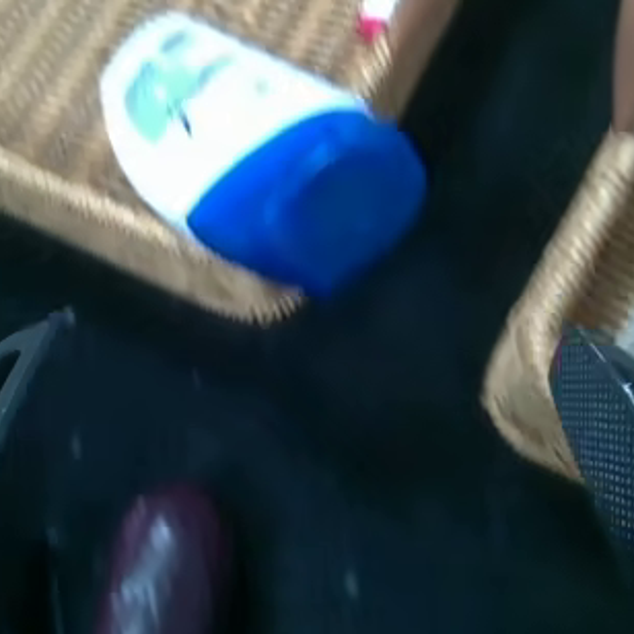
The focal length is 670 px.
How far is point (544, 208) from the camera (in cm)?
26.4
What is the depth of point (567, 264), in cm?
19.2
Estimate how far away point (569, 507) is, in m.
0.24
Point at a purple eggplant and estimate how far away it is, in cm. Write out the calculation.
Pixel: (171, 546)
Endpoints: (105, 597), (214, 621)
Size in the image = √((214 − 105)² + (621 − 597)²) = 112 px
True size ≈ 3.8 cm
Depth = focal length × true size ÷ size in the image = 670 × 3.8 ÷ 112 = 22.7 cm
